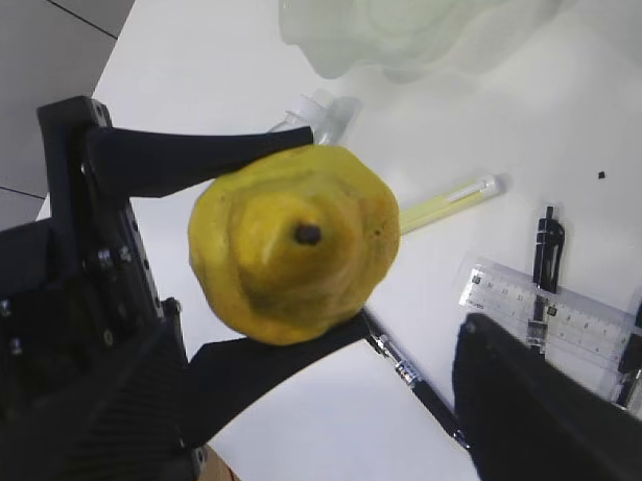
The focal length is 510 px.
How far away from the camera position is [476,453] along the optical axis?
109 mm

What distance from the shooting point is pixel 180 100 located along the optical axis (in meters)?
0.61

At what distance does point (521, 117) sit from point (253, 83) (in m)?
0.29

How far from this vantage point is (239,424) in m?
0.46

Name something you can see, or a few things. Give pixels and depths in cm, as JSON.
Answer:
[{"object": "plate", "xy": [399, 29], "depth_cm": 43.1}]

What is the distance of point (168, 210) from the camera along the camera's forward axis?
58.6 cm

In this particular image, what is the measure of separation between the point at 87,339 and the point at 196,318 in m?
0.38

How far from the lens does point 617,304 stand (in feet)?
1.02

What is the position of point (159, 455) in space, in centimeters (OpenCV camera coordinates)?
(-3.3, 4.4, 10.8)

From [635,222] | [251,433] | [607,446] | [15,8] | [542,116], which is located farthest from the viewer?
[15,8]

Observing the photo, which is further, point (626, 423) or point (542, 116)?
point (542, 116)

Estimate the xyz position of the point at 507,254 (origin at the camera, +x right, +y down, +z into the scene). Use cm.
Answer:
(12.8, 0.9, 35.3)

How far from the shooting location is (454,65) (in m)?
0.41

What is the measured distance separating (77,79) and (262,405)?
2.118ft

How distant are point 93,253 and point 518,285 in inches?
10.84

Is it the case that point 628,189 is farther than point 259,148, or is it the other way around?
point 628,189

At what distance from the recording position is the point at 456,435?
0.34 meters

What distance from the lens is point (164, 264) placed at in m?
0.57
